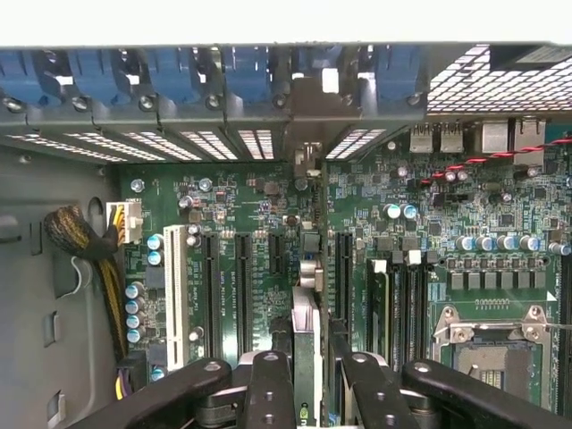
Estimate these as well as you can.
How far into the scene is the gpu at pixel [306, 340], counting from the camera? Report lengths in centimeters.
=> approximately 13.2 cm
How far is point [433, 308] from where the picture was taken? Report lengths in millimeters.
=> approximately 221 mm
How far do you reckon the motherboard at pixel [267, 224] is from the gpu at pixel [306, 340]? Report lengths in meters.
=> approximately 0.097 m
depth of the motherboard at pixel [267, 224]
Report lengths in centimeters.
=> approximately 21.8 cm
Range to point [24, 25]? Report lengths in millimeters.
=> approximately 65 mm
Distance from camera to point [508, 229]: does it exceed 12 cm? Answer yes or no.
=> yes
